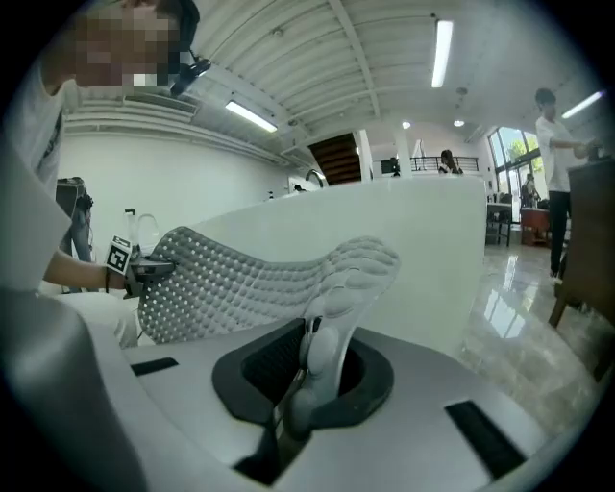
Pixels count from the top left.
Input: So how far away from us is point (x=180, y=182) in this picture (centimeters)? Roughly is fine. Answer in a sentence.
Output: The z-distance from the camera to point (x=180, y=182) is 213 cm.
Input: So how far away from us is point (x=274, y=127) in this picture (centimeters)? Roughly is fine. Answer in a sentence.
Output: The z-distance from the camera to point (x=274, y=127) is 235 cm.
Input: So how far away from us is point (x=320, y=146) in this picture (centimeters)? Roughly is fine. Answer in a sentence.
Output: The z-distance from the camera to point (x=320, y=146) is 355 cm.
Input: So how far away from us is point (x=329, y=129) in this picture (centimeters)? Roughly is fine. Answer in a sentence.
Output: The z-distance from the camera to point (x=329, y=129) is 282 cm.
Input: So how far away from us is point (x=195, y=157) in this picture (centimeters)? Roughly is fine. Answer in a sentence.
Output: The z-distance from the camera to point (x=195, y=157) is 228 cm.
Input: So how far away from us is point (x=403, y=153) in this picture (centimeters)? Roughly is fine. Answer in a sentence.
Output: The z-distance from the camera to point (x=403, y=153) is 232 cm.
